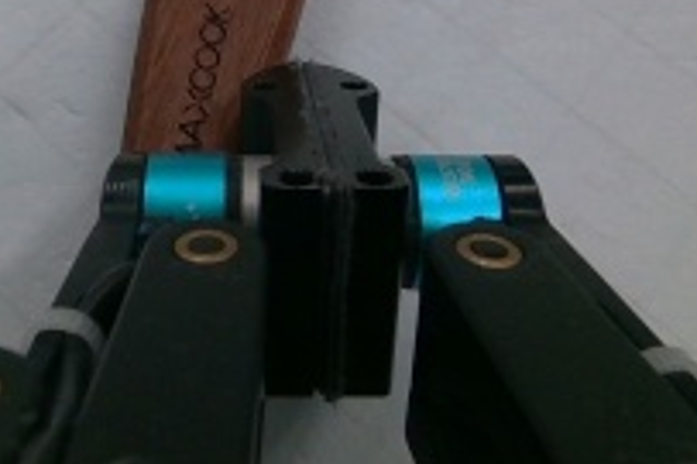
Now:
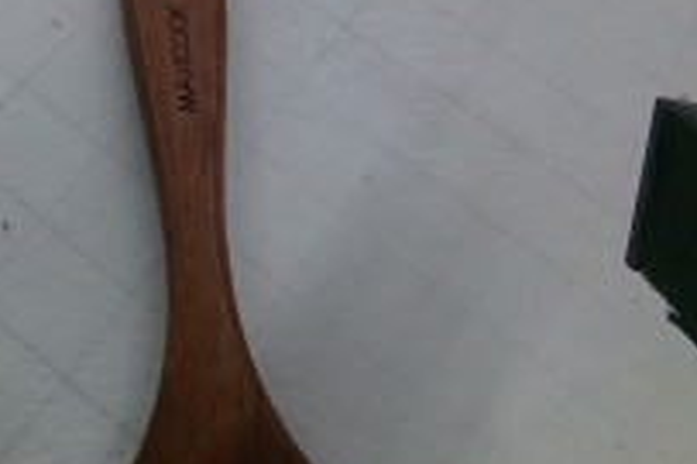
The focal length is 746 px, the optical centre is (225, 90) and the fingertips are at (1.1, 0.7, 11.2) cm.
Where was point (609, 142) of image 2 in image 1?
[653, 207]
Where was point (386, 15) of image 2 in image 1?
out of view
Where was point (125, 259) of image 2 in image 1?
out of view
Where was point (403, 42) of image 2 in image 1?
[355, 40]
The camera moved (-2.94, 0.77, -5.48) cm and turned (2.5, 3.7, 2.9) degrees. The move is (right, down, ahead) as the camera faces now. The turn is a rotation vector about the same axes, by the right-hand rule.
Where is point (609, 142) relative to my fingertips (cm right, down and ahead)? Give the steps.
In image 1: (653, 207)
Lens distortion: small
Corrected for the turn = (653, 207) rotated by (-2.5, -3.7, -2.9) degrees = (600, 216)
Parallax in y = 216 - 142 = 74 px
Pixels from centre = 216 - 90 = 126 px
Depth = (focal length × move down - pixels from centre × move ahead) / parallax = (746 × 0.77 - 126 × (-5.48)) / 74 = (574.42 - (-690.48)) / 74 = 1264.9 / 74 = 17.1 cm
Right of the camera = (x - centre x) × depth / focal length = (609 - 225) × 17.1 / 746 = 8.8 cm
Down from the camera = (y - centre y) × depth / focal length = (142 - 90) × 17.1 / 746 = 1.2 cm
Offset = (right, down, depth) - fingertips = (8.8, 1.2, 17.1) - (1.1, 0.7, 11.2) = (7.7, 0.5, 5.9) cm
Between the fingers? no
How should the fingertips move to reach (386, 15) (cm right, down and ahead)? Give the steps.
In image 1: out of view, so can't triangulate
Estimated depth ≈ 18.1 cm
Right of the camera = (x - centre x) × depth / focal length = (386 - 225) × 18.1 / 746 = 3.9 cm
Down from the camera = (y - centre y) × depth / focal length = (15 - 90) × 18.1 / 746 = -1.8 cm
Offset = (right, down, depth) - fingertips = (3.9, -1.8, 18.1) - (1.1, 0.7, 11.2) = (2.8, -2.5, 6.9) cm
Between the fingers? no
